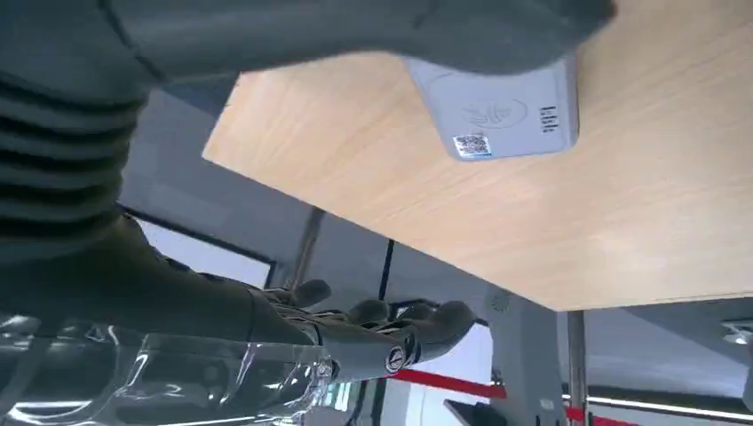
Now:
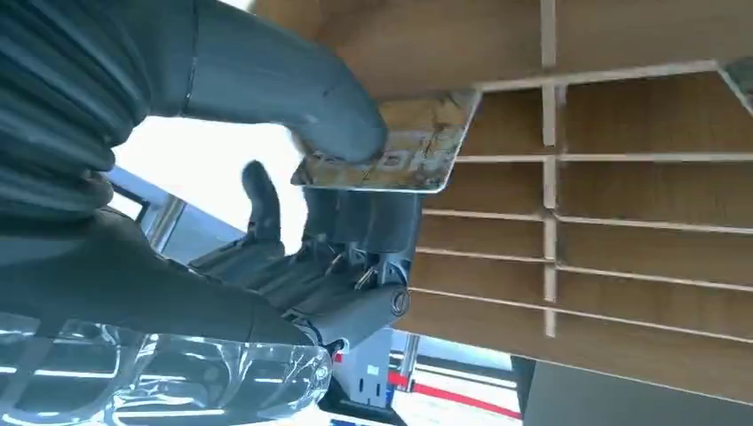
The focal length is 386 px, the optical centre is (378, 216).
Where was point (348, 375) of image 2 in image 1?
[518, 412]
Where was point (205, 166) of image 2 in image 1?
[381, 160]
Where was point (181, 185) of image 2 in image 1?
[346, 198]
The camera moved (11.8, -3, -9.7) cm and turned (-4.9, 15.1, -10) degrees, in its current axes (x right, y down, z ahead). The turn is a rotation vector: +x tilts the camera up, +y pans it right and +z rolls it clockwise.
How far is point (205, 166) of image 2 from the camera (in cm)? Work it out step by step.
Match in image 1: (381, 160)
Lens distortion: small
Corrected for the turn = (381, 160) rotated by (4.9, -15.1, 10) degrees = (290, 116)
Shift in x = 290 - 205 = 85 px
Pixels from centre = 290 - 378 = -88 px
Depth = (focal length × move right - pixels from centre × move ahead) / shift = (386 × 11.8 - (-88) × (-9.7)) / 85 = (4554.8 - 853.6) / 85 = 3701.2 / 85 = 43.5 cm
